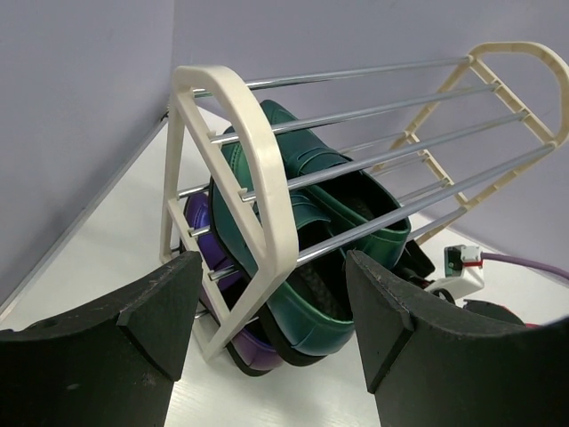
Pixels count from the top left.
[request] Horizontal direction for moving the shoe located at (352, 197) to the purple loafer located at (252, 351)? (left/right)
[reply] left
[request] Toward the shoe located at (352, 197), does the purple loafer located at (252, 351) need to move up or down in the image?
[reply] up
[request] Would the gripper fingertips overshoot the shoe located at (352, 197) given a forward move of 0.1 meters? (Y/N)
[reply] N
